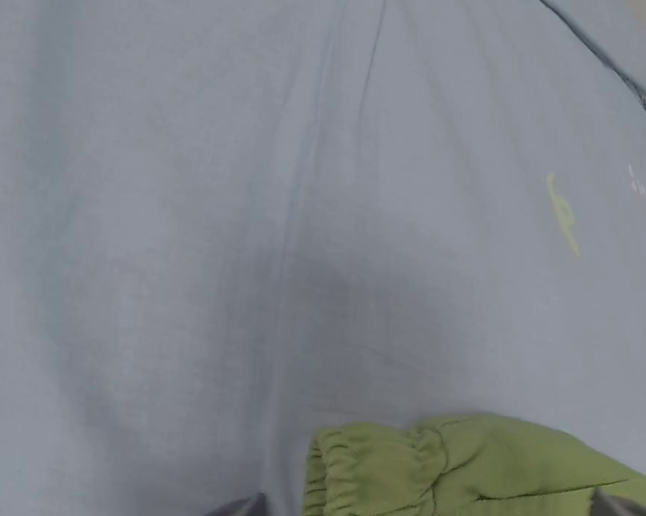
**Question:** please estimate depth for the surface at 158,120
(Unit: millimetres)
**Answer:** 107 mm

**Question:** please estimate depth for the surface at 544,171
(Unit: millimetres)
**Answer:** 201 mm

**Question:** please estimate depth for the surface at 260,119
(Unit: millimetres)
**Answer:** 122 mm

**Question:** please estimate depth for the surface at 317,276
(Unit: millimetres)
**Answer:** 110 mm

**Question:** please estimate depth for the surface at 257,35
(Unit: millimetres)
**Answer:** 136 mm

**Question:** please estimate depth for the surface at 268,33
(Unit: millimetres)
**Answer:** 139 mm

**Question:** Tell me how far into the scene the surface at 337,60 sits, measured from the camera. (Unit: millimetres)
**Answer:** 150 mm

